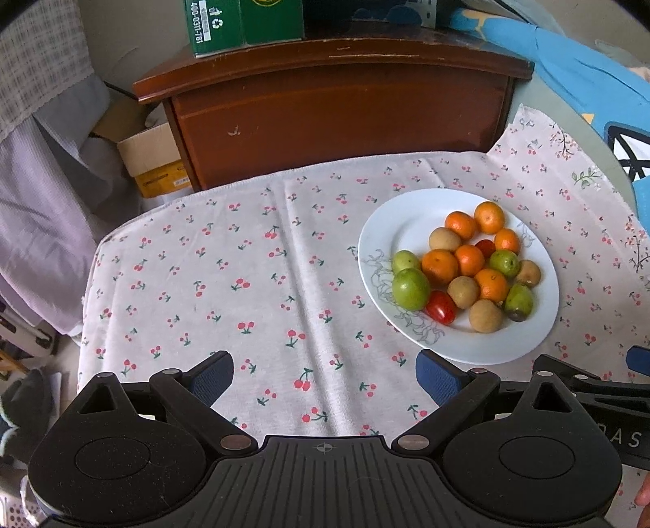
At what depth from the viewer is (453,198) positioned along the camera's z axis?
0.313 meters

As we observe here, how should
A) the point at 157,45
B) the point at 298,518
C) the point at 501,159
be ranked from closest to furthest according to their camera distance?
the point at 298,518 < the point at 501,159 < the point at 157,45

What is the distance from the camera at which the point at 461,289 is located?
0.225 m

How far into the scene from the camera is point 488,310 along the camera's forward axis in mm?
214

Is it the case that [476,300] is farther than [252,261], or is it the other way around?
[252,261]

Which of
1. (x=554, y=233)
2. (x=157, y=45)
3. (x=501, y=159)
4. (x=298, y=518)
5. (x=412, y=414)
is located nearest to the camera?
(x=298, y=518)

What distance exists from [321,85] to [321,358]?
0.281 metres

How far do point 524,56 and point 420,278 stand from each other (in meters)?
0.385

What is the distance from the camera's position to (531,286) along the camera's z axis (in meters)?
0.238

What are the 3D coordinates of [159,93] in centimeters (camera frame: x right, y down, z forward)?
(-17.4, -19.5, 23.7)

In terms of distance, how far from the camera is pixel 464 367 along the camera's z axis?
21.4 centimetres

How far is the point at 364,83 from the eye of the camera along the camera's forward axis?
0.291 meters

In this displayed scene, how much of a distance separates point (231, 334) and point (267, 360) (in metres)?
0.041

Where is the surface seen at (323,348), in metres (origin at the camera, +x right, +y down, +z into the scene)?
(-0.001, 0.053, 0.233)

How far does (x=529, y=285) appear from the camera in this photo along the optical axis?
23.8 cm

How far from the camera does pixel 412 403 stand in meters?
0.203

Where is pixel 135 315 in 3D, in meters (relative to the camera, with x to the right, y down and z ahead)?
(-0.187, 0.035, 0.255)

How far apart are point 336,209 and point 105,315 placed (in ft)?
0.910

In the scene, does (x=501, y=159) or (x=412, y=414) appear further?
(x=501, y=159)

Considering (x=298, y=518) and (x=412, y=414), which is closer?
(x=298, y=518)

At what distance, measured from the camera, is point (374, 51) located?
0.248m

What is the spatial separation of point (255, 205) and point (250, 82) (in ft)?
0.467

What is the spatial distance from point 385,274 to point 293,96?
0.219 meters
